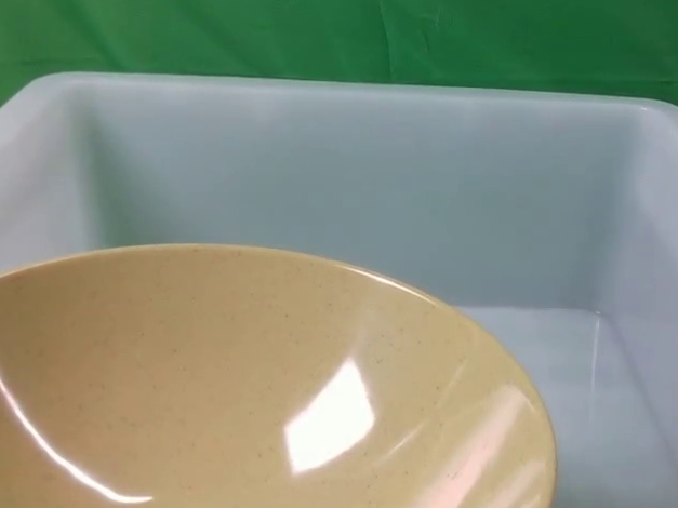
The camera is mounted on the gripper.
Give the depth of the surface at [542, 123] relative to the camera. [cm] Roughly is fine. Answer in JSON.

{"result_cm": 62}

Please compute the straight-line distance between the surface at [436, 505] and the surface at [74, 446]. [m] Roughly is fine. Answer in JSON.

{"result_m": 0.13}

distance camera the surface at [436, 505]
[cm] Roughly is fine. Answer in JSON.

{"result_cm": 33}

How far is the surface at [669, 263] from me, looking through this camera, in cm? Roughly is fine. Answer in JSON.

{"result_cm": 55}

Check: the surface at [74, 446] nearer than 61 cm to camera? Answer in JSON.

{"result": true}

